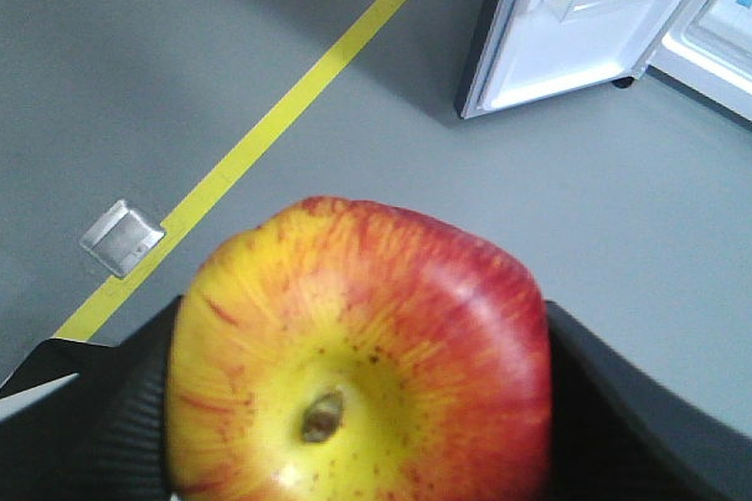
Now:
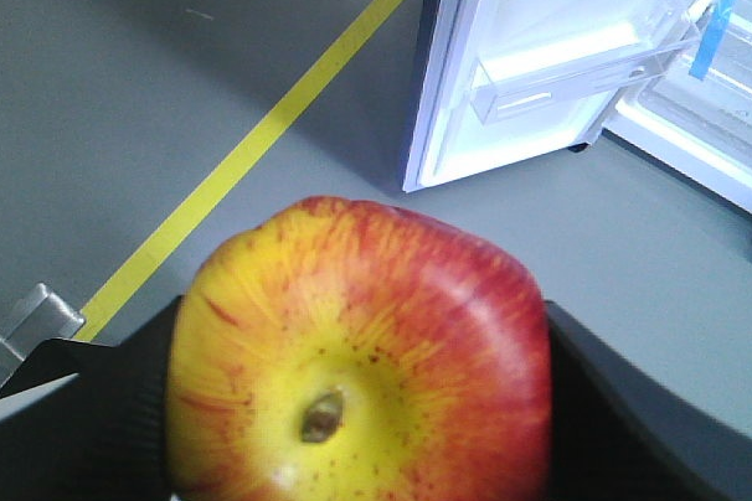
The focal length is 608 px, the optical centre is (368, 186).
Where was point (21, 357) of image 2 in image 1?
[105, 266]
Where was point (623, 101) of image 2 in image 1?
[670, 34]
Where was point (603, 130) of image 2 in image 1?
[648, 67]
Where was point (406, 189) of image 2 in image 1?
[465, 115]
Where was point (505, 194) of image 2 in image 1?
[556, 125]
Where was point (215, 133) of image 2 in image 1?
[279, 67]
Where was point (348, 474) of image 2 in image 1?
moved
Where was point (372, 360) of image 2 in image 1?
moved
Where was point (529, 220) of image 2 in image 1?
[579, 148]
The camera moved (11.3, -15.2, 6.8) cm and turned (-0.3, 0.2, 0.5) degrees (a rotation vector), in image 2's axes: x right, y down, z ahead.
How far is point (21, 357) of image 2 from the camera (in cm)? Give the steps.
In image 1: (105, 266)
Lens distortion: small
Corrected for the turn = (105, 266) rotated by (0.3, -0.2, -0.5) degrees = (103, 265)
Shift in y = 265 − 357 = -92 px
Pixels from centre = 265 − 186 = 79 px
Depth = (focal length × move down − pixels from centre × move ahead) / shift = (608 × (-15.2) − 79 × 6.8) / (-92) = (-9241.6 − 537.2) / (-92) = -9778.8 / (-92) = 106.3 cm
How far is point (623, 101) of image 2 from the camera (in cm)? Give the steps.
In image 1: (670, 34)
Lens distortion: small
Corrected for the turn = (670, 34) rotated by (0.3, -0.2, -0.5) degrees = (666, 28)
Shift in y = 28 − 101 = -73 px
Pixels from centre = 28 − 186 = -158 px
Depth = (focal length × move down − pixels from centre × move ahead) / shift = (608 × (-15.2) − (-158) × 6.8) / (-73) = (-9241.6 − (-1074.4)) / (-73) = -8167.2 / (-73) = 111.9 cm
